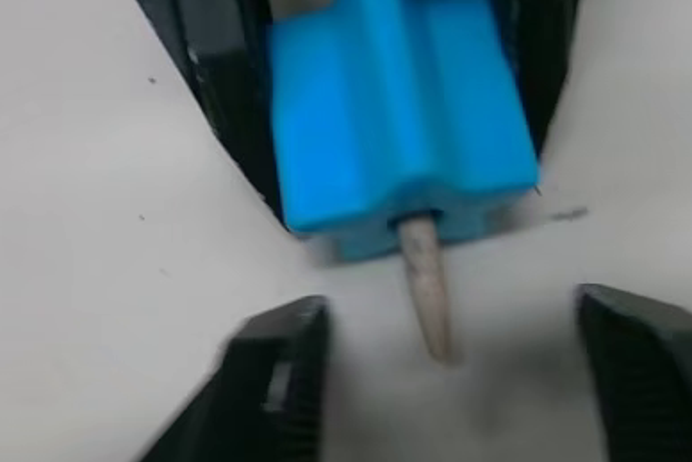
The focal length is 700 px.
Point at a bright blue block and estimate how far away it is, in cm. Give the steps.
Location: (396, 106)
Endpoints: (273, 122), (512, 79)
Span in pixels = √((512 − 273)² + (122 − 79)²) = 243 px
True span ≈ 3.1 cm
Depth = focal length × true span / span in pixels = 700 × 3.1 / 243 = 8.9 cm
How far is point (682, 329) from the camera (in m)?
0.076
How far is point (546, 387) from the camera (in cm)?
9.8
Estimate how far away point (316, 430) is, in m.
0.085
